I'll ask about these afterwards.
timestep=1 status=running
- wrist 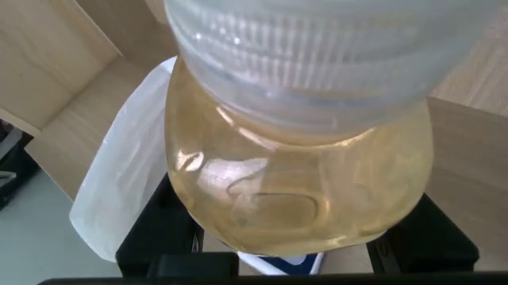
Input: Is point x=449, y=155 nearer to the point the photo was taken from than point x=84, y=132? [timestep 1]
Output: Yes
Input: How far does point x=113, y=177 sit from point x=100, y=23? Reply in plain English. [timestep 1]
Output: Taking depth into account, point x=100, y=23 and point x=113, y=177 are 438 mm apart.
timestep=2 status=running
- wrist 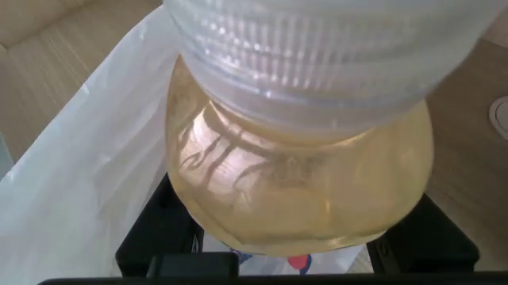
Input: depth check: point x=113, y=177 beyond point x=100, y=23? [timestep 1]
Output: No
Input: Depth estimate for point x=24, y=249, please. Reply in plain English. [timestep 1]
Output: The camera sees point x=24, y=249 at a depth of 1258 mm.
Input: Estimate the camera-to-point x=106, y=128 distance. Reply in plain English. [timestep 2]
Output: Point x=106, y=128 appears at a camera distance of 190 mm.
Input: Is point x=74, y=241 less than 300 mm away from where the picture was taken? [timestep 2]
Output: Yes
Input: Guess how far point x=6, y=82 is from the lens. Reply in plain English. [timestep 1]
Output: The distance from the camera to point x=6, y=82 is 566 mm.
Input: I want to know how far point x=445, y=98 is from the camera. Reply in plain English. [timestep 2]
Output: Point x=445, y=98 sits 264 mm from the camera.
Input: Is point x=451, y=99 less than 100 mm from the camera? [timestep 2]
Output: No
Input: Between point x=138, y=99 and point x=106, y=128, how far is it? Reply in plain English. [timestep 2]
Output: As the crow flies, point x=106, y=128 to point x=138, y=99 is 33 mm.
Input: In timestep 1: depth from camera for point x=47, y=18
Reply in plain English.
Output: The depth of point x=47, y=18 is 568 mm.
